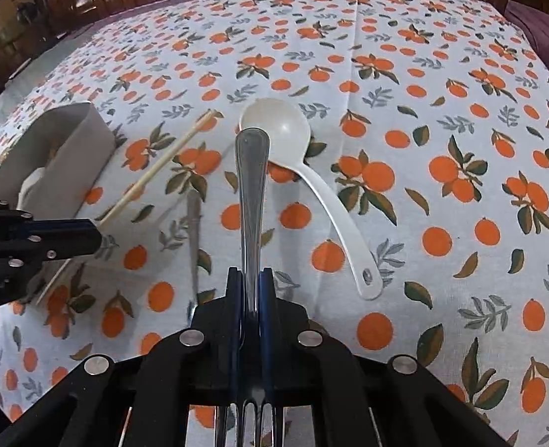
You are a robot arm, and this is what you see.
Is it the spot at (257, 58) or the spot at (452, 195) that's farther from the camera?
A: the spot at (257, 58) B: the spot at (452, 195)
A: the spot at (257, 58)
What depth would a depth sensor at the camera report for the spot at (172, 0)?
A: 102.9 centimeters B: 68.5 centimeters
A: 102.9 centimeters
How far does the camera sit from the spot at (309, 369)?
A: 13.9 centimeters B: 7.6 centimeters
B: 7.6 centimeters
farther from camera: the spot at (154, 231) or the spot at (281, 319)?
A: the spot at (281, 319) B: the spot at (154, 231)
B: the spot at (154, 231)
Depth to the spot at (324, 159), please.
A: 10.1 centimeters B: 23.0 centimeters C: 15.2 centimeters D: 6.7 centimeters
B: 23.0 centimeters
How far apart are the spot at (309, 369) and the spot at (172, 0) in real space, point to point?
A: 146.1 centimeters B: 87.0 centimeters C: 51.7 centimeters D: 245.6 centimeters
A: 146.1 centimeters
